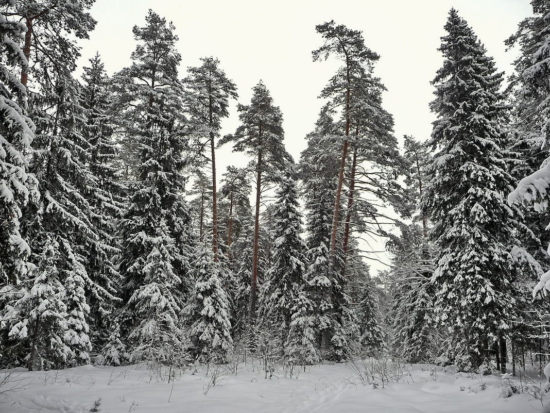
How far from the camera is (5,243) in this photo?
614 cm

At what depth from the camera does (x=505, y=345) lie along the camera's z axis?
12.4 meters

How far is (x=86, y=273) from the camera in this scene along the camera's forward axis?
38.8 feet

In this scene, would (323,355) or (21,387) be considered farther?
(323,355)

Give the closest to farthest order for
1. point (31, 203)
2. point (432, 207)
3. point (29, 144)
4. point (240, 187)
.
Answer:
point (29, 144)
point (31, 203)
point (432, 207)
point (240, 187)

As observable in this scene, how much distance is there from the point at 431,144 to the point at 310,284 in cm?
910

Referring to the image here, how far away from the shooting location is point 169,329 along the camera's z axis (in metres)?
13.6

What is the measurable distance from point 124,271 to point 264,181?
983 centimetres

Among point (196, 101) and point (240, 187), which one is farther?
point (240, 187)

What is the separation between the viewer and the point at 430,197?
42.9 ft

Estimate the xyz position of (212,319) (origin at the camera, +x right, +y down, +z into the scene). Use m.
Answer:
(-3.03, 5.48, 14.62)

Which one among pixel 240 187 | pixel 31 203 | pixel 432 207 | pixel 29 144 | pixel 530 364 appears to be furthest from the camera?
pixel 240 187

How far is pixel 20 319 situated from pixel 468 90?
62.2 feet

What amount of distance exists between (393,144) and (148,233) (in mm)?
13564

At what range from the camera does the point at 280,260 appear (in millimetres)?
17954

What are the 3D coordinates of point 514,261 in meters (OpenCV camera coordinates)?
(8.62, 1.98, 10.87)

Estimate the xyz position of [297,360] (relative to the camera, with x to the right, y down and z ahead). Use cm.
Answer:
(109, 734, 1440)

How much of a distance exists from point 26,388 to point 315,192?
16.5 metres

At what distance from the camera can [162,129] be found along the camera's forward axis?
50.8 feet

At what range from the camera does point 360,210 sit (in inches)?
683

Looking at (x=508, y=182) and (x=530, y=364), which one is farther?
(x=530, y=364)

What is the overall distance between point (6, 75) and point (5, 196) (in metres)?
2.57

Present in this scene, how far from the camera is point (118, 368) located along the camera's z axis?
36.9 feet
